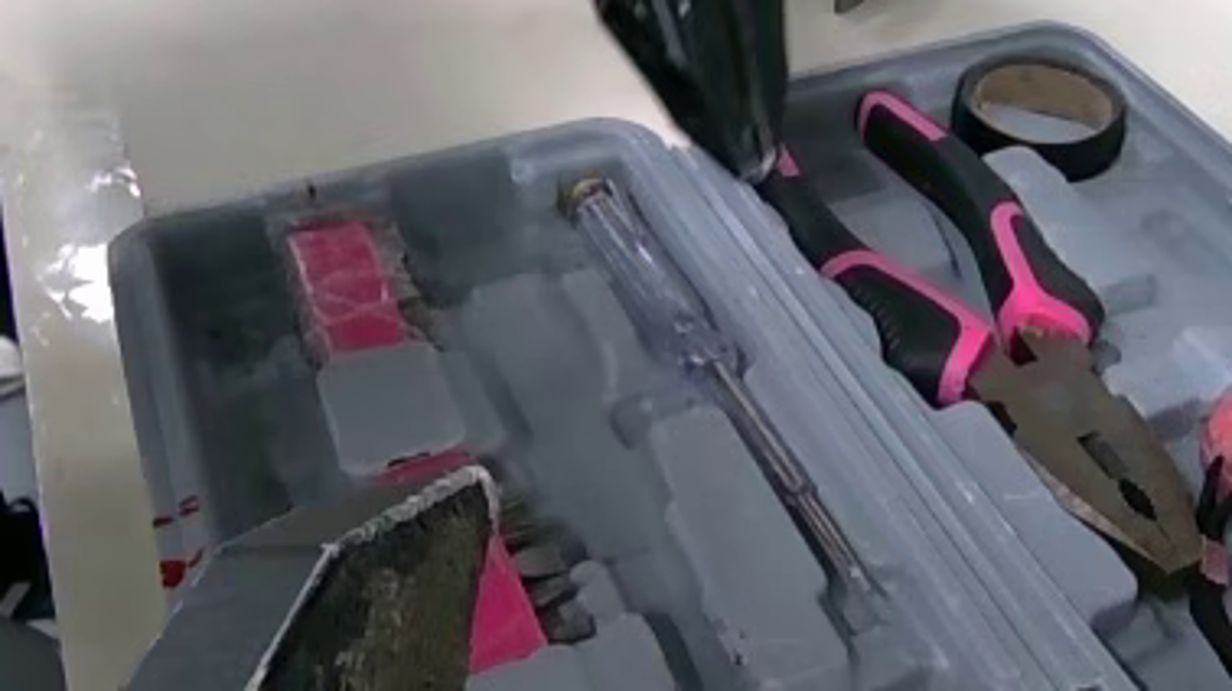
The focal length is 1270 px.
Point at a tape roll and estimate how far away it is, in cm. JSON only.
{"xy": [1015, 102], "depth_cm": 32.3}
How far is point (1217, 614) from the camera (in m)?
0.214
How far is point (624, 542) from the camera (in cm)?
22.6
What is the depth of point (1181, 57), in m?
0.368
